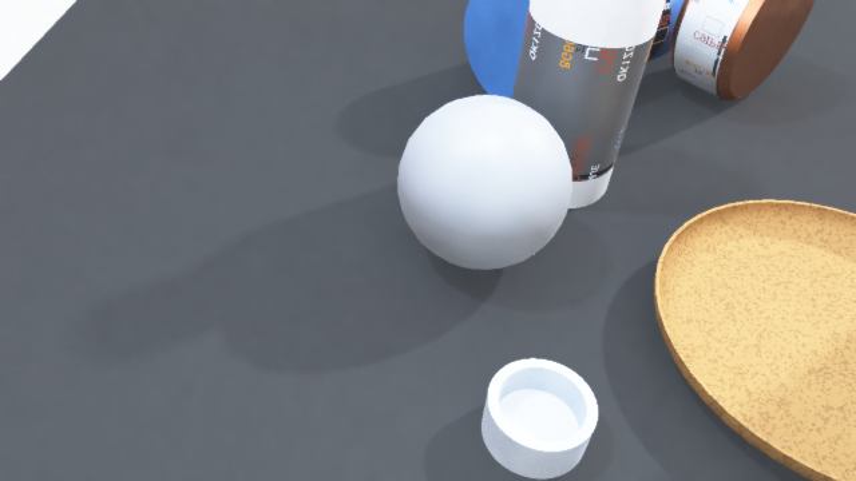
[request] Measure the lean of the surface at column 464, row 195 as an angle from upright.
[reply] about 26°
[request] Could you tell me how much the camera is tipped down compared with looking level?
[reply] about 43°
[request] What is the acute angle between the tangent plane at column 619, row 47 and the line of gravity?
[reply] about 1°
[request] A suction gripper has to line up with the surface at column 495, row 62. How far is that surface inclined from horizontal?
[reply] about 90°
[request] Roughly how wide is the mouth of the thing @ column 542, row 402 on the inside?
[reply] about 28 mm
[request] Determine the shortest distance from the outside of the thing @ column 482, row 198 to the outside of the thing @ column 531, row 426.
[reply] about 40 mm
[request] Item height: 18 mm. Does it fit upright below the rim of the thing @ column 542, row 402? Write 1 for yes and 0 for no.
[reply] 0
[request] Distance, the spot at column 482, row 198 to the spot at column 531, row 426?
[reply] about 77 mm
